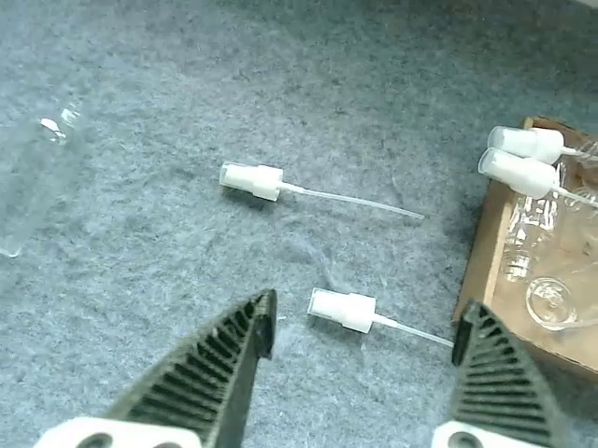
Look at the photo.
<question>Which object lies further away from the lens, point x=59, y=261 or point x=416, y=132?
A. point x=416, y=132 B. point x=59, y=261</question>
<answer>A</answer>
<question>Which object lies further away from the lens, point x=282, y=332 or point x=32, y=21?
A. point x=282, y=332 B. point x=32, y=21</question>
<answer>B</answer>
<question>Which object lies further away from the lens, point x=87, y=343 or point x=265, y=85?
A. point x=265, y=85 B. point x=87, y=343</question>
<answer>A</answer>
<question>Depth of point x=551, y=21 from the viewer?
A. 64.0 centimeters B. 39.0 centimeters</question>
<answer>B</answer>
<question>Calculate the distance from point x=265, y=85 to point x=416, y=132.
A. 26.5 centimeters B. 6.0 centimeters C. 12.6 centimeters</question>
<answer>C</answer>
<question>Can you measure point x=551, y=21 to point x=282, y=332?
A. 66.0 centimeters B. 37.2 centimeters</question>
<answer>B</answer>
